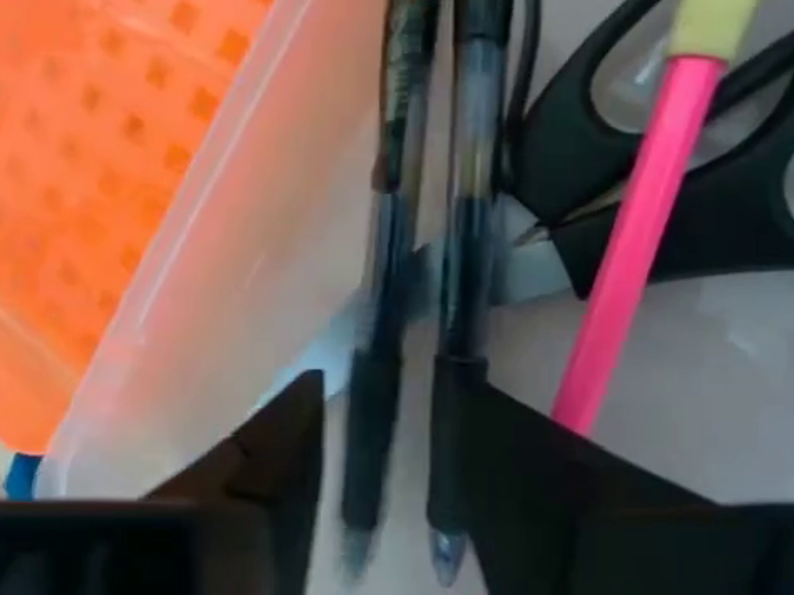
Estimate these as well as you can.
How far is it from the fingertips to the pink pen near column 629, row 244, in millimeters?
52 mm
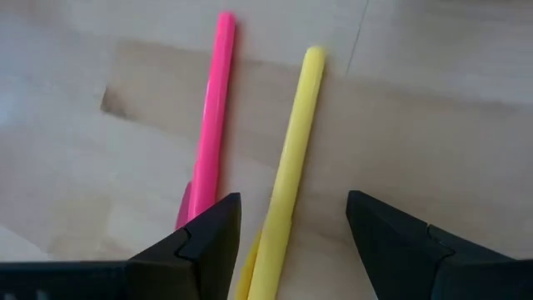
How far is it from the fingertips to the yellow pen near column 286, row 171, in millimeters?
12 mm
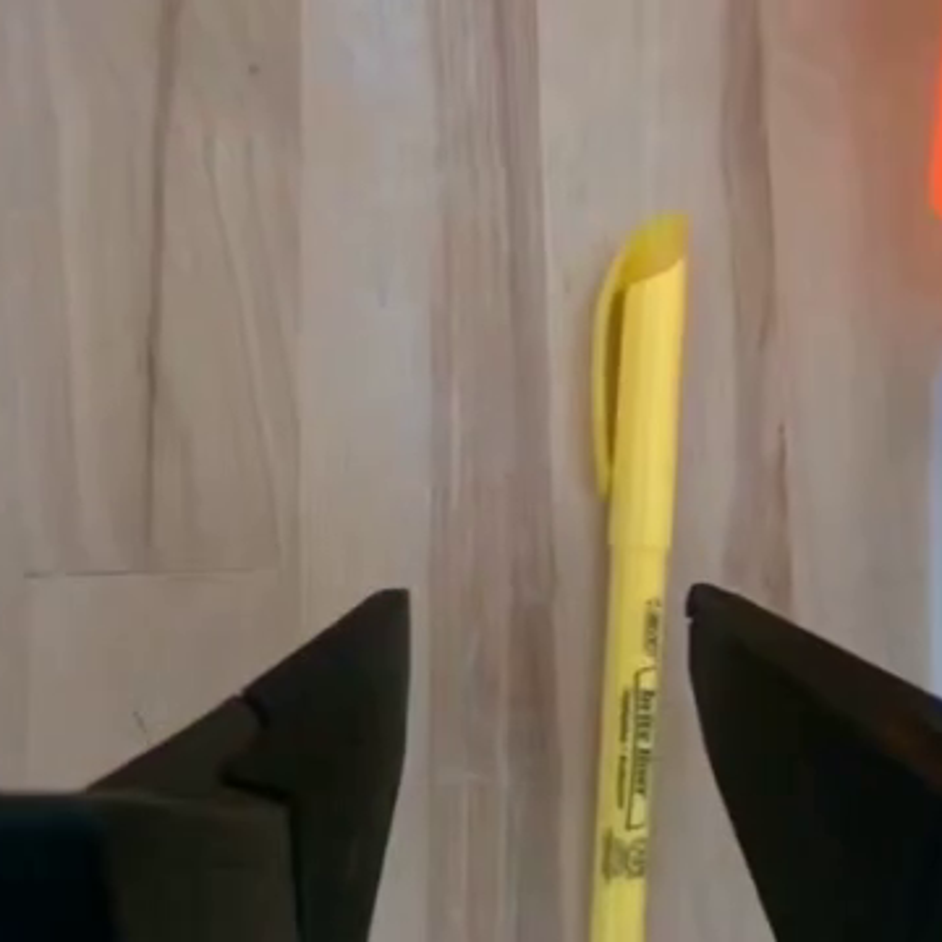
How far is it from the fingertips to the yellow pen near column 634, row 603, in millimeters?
40 mm
